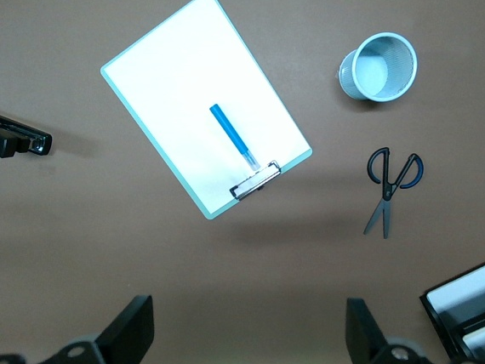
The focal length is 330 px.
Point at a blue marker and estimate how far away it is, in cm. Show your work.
Pixel: (216, 110)
Endpoints: (212, 105), (256, 169)
Size in pixels = √((256 − 212)² + (169 − 105)²) = 78 px
True size ≈ 12.8 cm
Distance = focal length × true size / size in pixels = 330 × 12.8 / 78 = 54.2 cm
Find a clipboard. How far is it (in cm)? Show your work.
Pixel: (191, 65)
Endpoints: (154, 29), (260, 188)
Size in pixels = √((260 − 154)² + (188 − 29)²) = 191 px
True size ≈ 30.9 cm
Distance = focal length × true size / size in pixels = 330 × 30.9 / 191 = 53.4 cm
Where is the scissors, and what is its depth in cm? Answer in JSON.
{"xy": [388, 187], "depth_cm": 57.7}
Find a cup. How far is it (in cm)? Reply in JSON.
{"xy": [377, 72], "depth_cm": 53.2}
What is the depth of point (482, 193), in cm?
58.4
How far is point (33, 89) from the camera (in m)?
0.540
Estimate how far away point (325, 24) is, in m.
0.526
